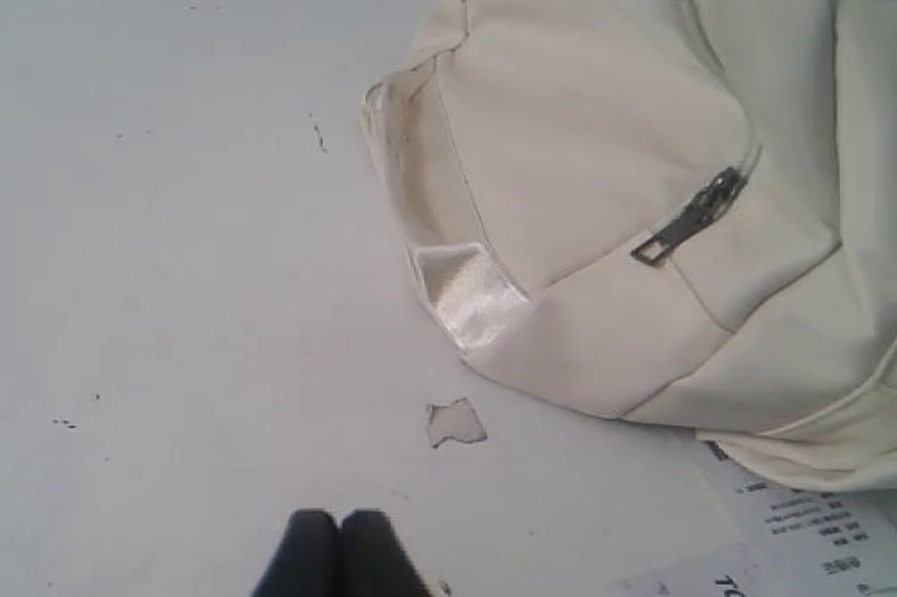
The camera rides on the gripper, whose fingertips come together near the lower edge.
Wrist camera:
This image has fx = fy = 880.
<question>What forward advance puts the fingertips level with the bag at (648,182)?</question>
<answer>20.5 cm</answer>
<question>sideways offset the bag at (648,182) vs gripper</question>
<answer>Right by 11.0 cm</answer>
<question>Given the wrist camera frame, should the end effector be moved up or down to point directly at the bag at (648,182)?</question>
<answer>Up</answer>
